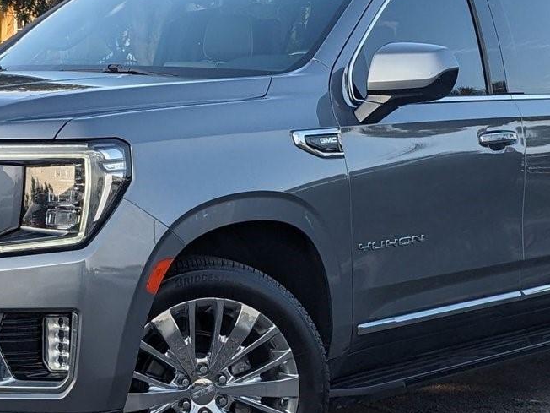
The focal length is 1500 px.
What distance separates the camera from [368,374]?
18.7 feet

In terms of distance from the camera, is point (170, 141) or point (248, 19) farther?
point (248, 19)

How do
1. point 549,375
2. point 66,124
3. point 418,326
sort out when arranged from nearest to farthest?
point 66,124
point 418,326
point 549,375

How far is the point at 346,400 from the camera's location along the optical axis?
551 cm

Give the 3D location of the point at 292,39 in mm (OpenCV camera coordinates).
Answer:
(66, -637, 5759)

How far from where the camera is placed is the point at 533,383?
756 cm

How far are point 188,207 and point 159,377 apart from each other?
56 cm

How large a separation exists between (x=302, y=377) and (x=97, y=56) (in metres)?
1.69

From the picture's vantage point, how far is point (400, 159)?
5.65 m

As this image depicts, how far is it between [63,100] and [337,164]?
108cm

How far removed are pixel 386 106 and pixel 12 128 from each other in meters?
1.60

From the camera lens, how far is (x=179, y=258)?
4913mm

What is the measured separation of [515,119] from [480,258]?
2.10 ft

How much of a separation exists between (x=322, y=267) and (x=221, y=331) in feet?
1.73

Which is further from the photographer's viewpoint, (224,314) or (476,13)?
(476,13)

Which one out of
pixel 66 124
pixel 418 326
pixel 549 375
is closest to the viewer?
pixel 66 124

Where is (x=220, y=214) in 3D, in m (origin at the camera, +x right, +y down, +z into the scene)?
(-0.18, 0.03, 4.91)

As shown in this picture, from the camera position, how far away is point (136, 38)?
19.9 ft

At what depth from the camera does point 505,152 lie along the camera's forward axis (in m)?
6.21

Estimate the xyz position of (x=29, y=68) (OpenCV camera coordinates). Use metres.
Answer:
(-0.99, -0.55, 6.04)

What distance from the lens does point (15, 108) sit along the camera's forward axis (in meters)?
4.68

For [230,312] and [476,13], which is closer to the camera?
[230,312]

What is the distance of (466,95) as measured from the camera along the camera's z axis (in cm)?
612
